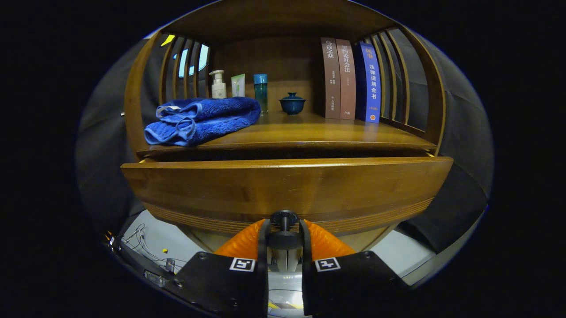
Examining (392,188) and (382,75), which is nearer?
(392,188)

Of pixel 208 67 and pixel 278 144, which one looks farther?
pixel 208 67

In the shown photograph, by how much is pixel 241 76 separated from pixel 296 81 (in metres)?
0.180

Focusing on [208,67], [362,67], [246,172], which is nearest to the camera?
[246,172]

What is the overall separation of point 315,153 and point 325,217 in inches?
3.02

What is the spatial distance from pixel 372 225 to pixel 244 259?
13.6 centimetres

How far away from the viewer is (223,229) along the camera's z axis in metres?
0.131

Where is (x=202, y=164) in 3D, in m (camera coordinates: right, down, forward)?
(-0.075, -0.001, 0.114)

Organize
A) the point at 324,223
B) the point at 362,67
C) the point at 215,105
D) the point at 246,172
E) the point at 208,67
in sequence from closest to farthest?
the point at 246,172 → the point at 324,223 → the point at 215,105 → the point at 362,67 → the point at 208,67

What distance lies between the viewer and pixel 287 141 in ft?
0.485

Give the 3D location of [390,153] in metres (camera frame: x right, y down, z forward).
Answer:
(0.133, -0.017, 0.149)

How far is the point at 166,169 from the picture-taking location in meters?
0.109

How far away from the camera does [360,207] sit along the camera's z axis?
0.129 metres

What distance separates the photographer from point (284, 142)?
14.7cm

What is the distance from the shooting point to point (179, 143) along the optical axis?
0.147 meters

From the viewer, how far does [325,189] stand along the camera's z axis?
118mm

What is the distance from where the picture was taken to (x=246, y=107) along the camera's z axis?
0.234 meters

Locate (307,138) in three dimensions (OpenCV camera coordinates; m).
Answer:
(0.023, -0.035, 0.159)

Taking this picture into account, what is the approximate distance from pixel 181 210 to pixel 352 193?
0.632ft

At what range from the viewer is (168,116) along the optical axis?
16.4 centimetres

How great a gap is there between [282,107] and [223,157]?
0.262 m

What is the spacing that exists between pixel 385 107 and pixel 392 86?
7.7cm

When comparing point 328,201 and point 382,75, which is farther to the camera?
point 382,75
